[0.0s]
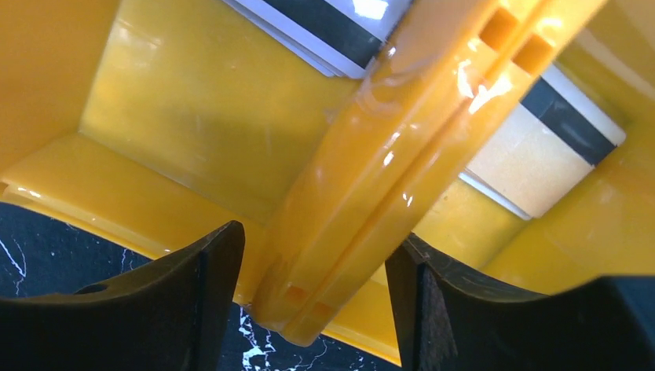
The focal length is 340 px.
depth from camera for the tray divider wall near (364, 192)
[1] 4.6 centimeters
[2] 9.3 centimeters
2
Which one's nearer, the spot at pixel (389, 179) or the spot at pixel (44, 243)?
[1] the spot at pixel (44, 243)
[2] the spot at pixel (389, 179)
2
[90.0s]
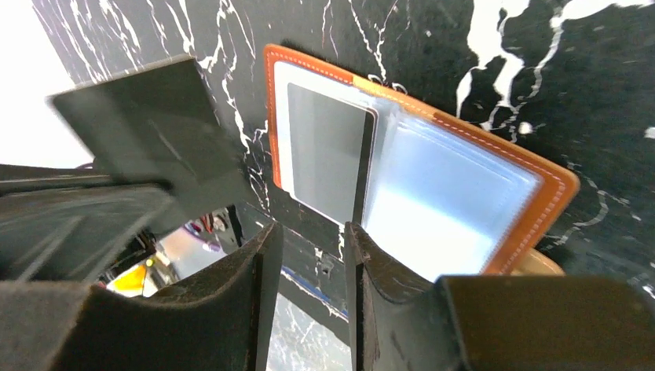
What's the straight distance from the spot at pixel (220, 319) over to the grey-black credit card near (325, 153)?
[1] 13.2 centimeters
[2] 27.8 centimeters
1
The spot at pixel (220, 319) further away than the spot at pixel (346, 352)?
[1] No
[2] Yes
1
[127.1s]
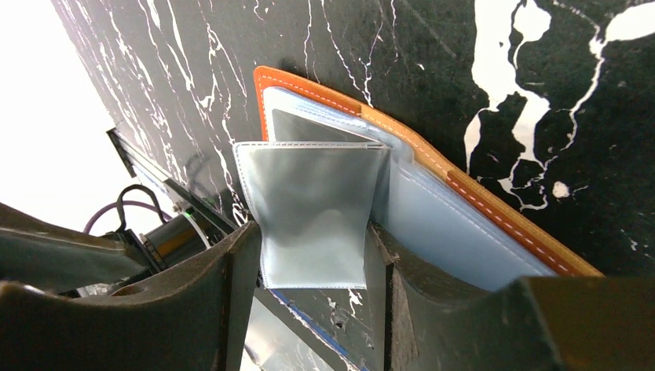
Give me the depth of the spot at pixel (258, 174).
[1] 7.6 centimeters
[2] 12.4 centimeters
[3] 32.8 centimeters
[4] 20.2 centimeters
2
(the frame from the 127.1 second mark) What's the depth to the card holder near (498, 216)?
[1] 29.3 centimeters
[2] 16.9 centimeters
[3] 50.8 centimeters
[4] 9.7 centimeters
4
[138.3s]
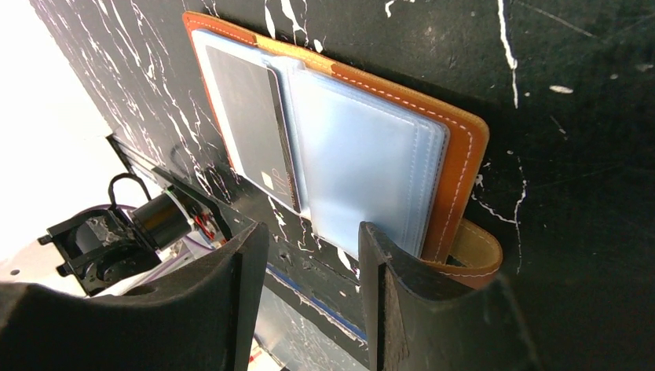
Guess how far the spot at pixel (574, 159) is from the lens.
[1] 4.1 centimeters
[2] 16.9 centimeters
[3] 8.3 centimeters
3
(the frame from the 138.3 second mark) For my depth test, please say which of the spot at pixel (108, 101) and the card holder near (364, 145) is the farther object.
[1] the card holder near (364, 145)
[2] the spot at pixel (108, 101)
2
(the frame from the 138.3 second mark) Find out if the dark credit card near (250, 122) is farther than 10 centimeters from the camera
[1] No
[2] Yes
2
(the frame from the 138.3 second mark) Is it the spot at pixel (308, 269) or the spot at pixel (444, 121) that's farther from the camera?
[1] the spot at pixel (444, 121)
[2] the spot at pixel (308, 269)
2
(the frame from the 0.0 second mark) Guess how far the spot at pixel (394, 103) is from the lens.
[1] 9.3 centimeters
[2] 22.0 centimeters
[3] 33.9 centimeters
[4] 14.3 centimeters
1
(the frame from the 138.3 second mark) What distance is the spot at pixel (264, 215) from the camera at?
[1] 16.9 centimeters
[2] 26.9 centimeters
2
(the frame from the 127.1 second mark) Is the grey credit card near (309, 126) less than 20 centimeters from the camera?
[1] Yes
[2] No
1
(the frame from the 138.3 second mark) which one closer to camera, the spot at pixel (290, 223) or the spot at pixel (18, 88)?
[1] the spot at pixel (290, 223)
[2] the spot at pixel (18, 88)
1
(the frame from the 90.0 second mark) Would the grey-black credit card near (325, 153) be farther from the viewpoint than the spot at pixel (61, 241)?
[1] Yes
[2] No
1
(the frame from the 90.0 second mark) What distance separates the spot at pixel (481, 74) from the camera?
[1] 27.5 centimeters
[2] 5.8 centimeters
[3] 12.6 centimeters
3
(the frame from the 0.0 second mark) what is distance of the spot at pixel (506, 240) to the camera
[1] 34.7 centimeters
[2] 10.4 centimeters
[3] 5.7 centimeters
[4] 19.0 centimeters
4
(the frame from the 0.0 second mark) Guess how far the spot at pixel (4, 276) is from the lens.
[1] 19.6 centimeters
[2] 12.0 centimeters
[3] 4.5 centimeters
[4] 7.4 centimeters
1
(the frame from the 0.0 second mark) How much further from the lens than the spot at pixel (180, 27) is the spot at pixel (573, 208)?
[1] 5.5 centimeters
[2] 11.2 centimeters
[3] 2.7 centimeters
3
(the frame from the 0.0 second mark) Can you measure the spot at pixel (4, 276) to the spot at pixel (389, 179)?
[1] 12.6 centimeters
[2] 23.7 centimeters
2
